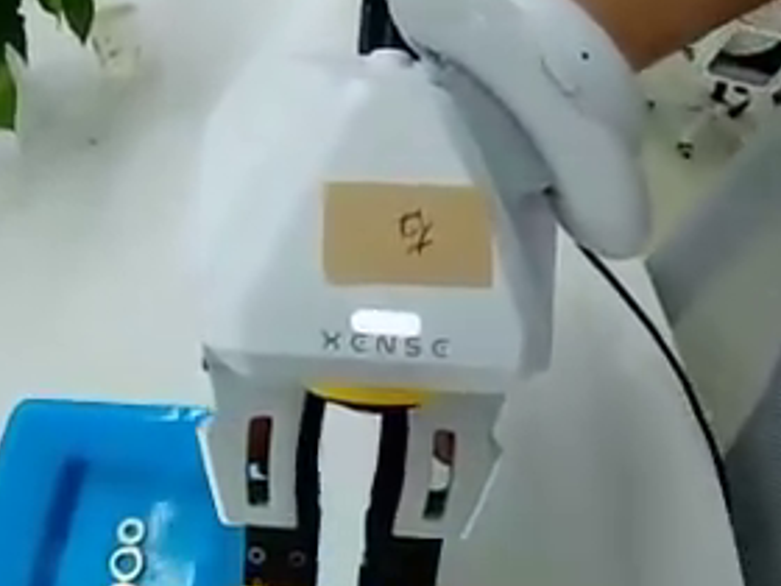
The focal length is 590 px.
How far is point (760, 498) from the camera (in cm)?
28.5
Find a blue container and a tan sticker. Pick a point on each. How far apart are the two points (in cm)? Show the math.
Blue container: at (79, 470), depth ≈ 29.4 cm
Tan sticker: at (389, 233), depth ≈ 8.7 cm
Gap in the image plane ≈ 17.2 cm
Depth gap = 29.4 - 8.7 = 20.7 cm
Total distance = √(gap in the image plane² + depth gap²) = √(17.2² + 20.7²) = 26.9 cm
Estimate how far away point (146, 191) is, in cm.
46.6
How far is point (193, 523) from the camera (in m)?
0.276
